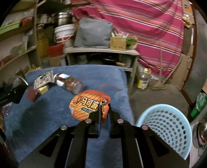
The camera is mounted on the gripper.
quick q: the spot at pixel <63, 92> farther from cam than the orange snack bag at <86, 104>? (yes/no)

Yes

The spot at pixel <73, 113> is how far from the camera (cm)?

13.5 cm

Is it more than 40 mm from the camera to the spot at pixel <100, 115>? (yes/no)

Yes

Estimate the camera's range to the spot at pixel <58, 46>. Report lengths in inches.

27.4 in

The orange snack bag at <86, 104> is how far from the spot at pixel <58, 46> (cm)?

86.2 cm

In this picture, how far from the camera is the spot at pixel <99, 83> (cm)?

32.8 cm

